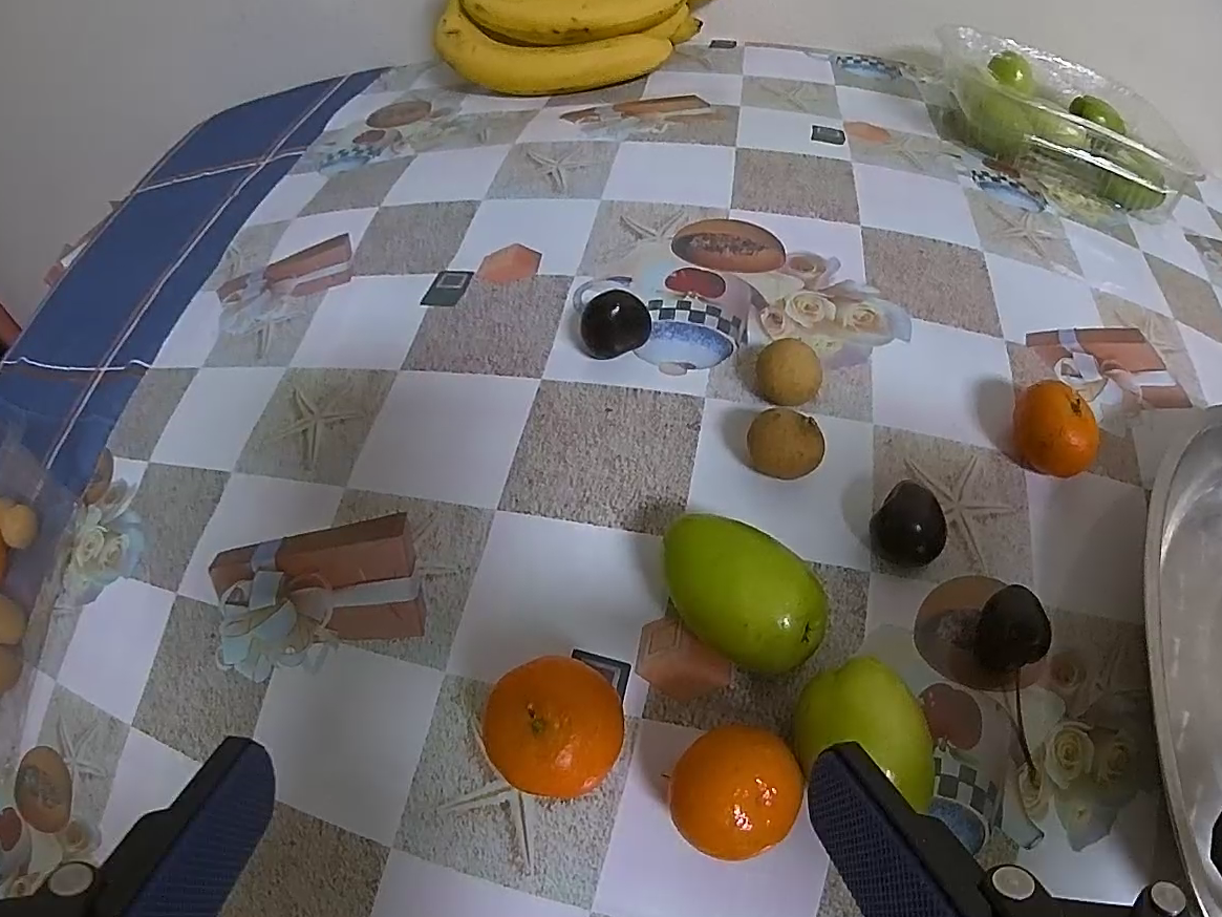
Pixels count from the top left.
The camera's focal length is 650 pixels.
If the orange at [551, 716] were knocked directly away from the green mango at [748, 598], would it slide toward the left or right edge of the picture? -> left
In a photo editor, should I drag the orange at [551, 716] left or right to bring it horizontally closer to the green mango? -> right
